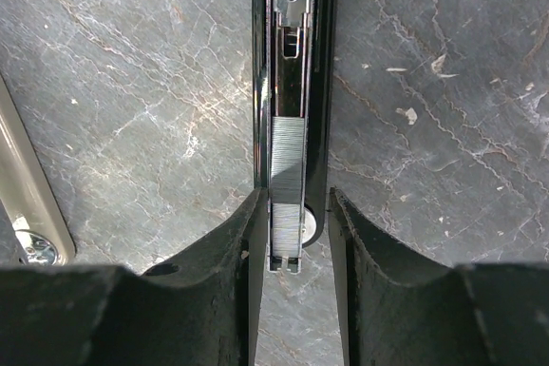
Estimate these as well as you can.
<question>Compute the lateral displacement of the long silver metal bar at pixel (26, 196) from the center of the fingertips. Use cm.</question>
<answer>Roughly 14.0 centimetres to the left for the long silver metal bar at pixel (26, 196).</answer>
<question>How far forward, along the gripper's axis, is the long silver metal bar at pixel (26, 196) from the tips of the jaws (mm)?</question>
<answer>Something like 24 millimetres.</answer>
